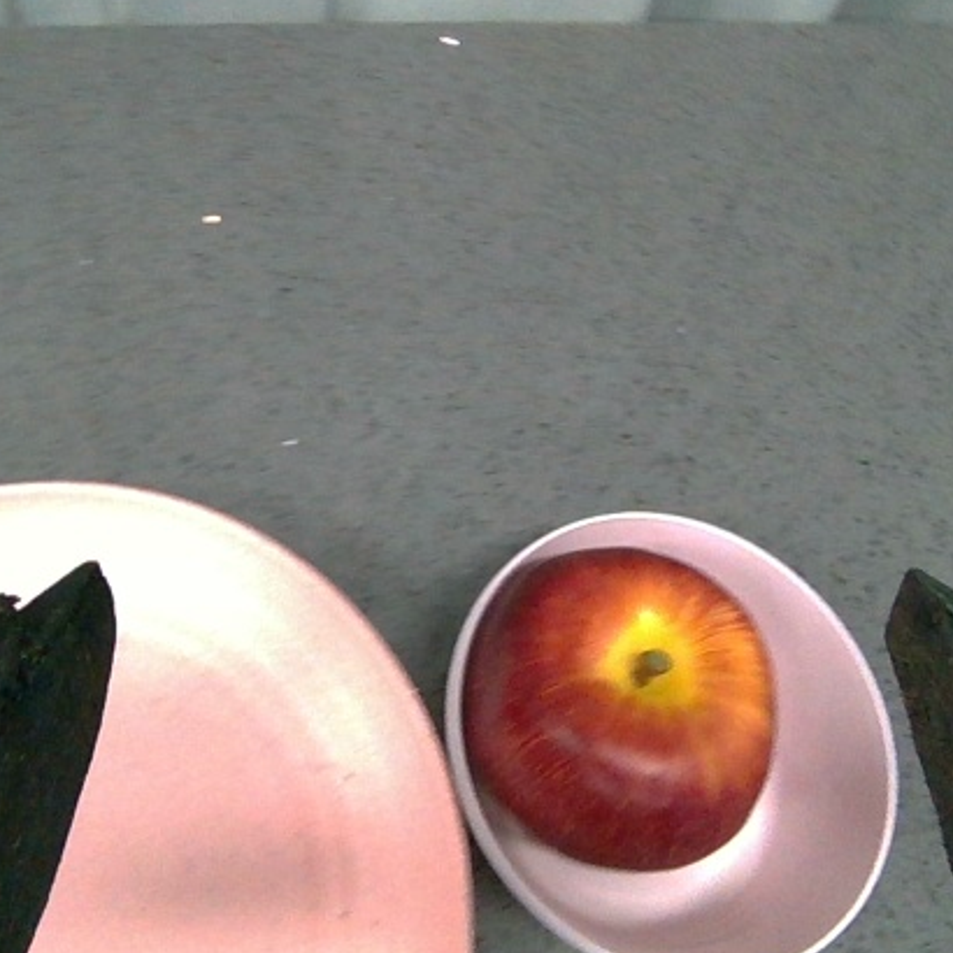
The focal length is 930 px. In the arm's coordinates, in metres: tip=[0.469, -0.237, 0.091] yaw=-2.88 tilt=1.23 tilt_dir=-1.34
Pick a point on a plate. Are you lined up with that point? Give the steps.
Plate: pixel (266, 826)
Going straight down, the gripper lands at: (366, 948)
Error right in the picture ≈ -0.028 m
Error up in the picture ≈ 0.029 m
Picture right, in the arm's axes = (cos(yaw), sin(yaw)) = (cos(-2.88), sin(-2.88)) = (-0.966, -0.259)
Picture up, in the arm's axes = (-sin(yaw), cos(yaw)) = (0.259, -0.966)
Move = error right × picture right + error up × picture up = -0.028 × (-0.966, -0.259) + 0.029 × (0.259, -0.966) = (0.035, -0.021) m
Target = tip + move = (0.469, -0.237) + (0.035, -0.021) = (0.504, -0.258) m
Distance to move = √(0.035² + (-0.021)²) = 0.041 m
Lined up (within 0.02 m)? 0.041 ≥ 0.02, so no
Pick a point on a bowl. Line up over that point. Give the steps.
Bowl: pixel (763, 905)
Going straight down, the gripper lands at: (366, 948)
Error right in the picture ≈ 0.102 m
Error up in the picture ≈ 0.009 m
Picture right, in the arm's axes = (cos(yaw), sin(yaw)) = (cos(-2.88), sin(-2.88)) = (-0.966, -0.259)
Picture up, in the arm's axes = (-sin(yaw), cos(yaw)) = (0.259, -0.966)
Move = error right × picture right + error up × picture up = 0.102 × (-0.966, -0.259) + 0.009 × (0.259, -0.966) = (-0.096, -0.035) m
Target = tip + move = (0.469, -0.237) + (-0.096, -0.035) = (0.373, -0.272) m
Distance to move = √((-0.096)² + (-0.035)²) = 0.102 m
Already lined up (within 0.02 m)? 0.102 ≥ 0.02, so no
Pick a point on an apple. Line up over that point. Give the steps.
Apple: pixel (619, 707)
Going straight down, the gripper lands at: (366, 948)
Error right in the picture ≈ 0.053 m
Error up in the picture ≈ 0.041 m
Picture right, in the arm's axes = (cos(yaw), sin(yaw)) = (cos(-2.88), sin(-2.88)) = (-0.966, -0.259)
Picture up, in the arm's axes = (-sin(yaw), cos(yaw)) = (0.259, -0.966)
Move = error right × picture right + error up × picture up = 0.053 × (-0.966, -0.259) + 0.041 × (0.259, -0.966) = (-0.041, -0.053) m
Target = tip + move = (0.469, -0.237) + (-0.041, -0.053) = (0.428, -0.290) m
Distance to move = √((-0.041)² + (-0.053)²) = 0.067 m
Already lined up (within 0.02 m)? 0.067 ≥ 0.02, so no
